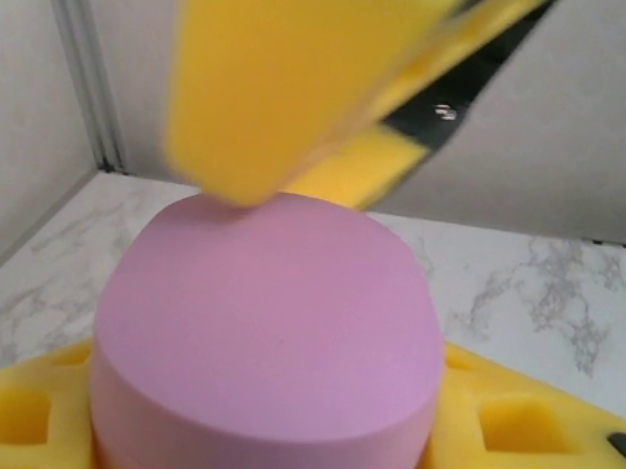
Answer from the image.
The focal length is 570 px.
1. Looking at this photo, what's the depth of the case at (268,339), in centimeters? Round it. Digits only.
6
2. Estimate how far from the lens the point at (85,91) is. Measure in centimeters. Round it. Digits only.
75
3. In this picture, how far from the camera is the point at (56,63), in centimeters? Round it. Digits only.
70
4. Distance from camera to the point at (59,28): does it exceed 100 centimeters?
No
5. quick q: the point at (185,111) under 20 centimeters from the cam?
Yes
